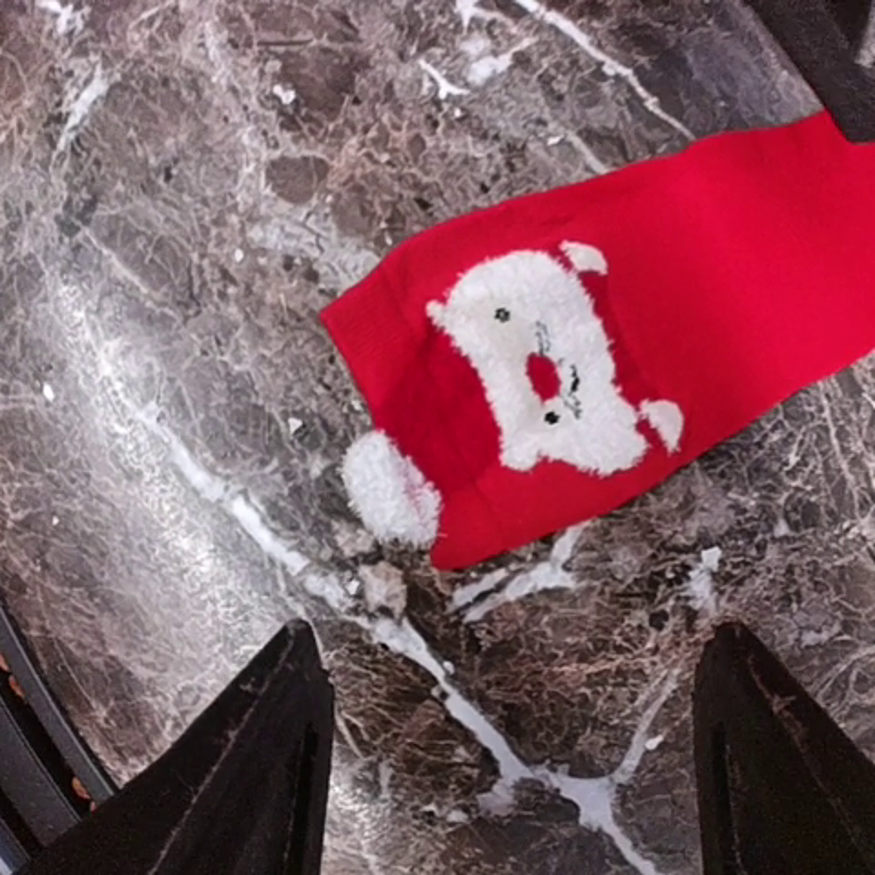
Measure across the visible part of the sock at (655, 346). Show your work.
True size ≈ 7.8 cm
Endpoints: (591, 181), (697, 455)
Size in pixels = √((697 − 591)² + (455 − 181)²) = 294 px
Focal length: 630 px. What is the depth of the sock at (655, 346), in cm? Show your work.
Depth = focal length × true size / size in pixels = 630 × 7.8 / 294 = 16.7 cm
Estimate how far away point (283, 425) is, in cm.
14.7
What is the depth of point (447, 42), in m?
0.16
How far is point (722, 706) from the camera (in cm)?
7.4
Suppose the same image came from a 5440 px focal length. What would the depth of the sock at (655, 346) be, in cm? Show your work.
Depth = focal length × true size / size in pixels = 5440 × 7.8 / 294 = 144.3 cm
